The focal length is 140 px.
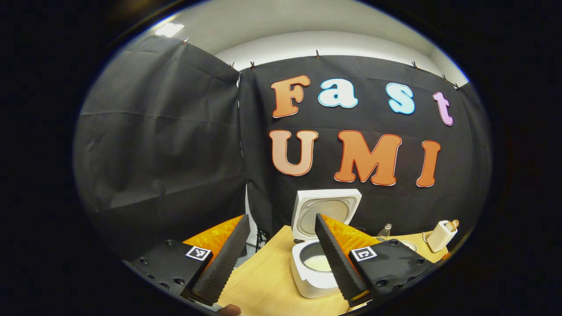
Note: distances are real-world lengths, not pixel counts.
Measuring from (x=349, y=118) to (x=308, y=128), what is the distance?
0.244 m

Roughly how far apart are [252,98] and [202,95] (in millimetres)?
407

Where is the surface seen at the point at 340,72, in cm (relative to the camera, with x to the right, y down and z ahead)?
(38.0, -62.0, 66.6)

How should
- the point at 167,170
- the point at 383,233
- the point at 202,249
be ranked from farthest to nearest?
1. the point at 167,170
2. the point at 383,233
3. the point at 202,249

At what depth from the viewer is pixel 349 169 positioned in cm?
67.4

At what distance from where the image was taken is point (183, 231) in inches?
19.43

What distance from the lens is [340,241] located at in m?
0.087

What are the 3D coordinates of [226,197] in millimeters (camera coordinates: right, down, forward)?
(-344, 283, 813)

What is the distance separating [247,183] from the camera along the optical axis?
101.8cm

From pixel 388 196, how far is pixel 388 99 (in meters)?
0.613

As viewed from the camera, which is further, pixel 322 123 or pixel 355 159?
pixel 322 123

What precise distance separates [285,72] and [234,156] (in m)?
0.781

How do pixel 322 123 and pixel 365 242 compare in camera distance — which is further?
pixel 322 123

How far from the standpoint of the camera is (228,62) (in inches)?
39.05

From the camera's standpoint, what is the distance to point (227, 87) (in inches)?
34.91

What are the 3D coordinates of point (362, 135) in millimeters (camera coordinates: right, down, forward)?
(429, -135, 636)

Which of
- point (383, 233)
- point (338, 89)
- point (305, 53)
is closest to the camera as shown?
point (383, 233)

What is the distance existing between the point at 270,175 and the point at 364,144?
64.7cm

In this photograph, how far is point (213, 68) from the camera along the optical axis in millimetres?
724

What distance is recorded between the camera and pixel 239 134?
1.004 metres

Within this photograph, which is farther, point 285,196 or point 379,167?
point 285,196

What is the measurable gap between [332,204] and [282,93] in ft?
2.656

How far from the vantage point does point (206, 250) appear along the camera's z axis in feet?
0.222
